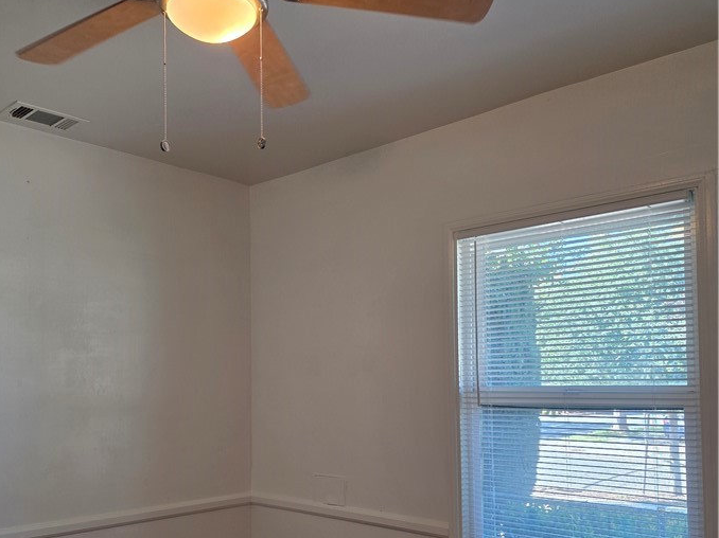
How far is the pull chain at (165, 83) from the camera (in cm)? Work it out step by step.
Opposite edges: (165, 15), (164, 154)
True size ≈ 30.5 cm
Size in the image = √((165 − 164)² + (154 − 15)²) = 139 px
Focal length ≈ 720 px
Distance = focal length × true size / size in the image = 720 × 30.5 / 139 = 158.0 cm
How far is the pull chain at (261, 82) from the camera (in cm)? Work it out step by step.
Opposite edges: (262, 13), (261, 150)
True size ≈ 29.9 cm
Size in the image = √((262 − 261)² + (150 − 13)²) = 137 px
Distance = focal length × true size / size in the image = 720 × 29.9 / 137 = 157.1 cm
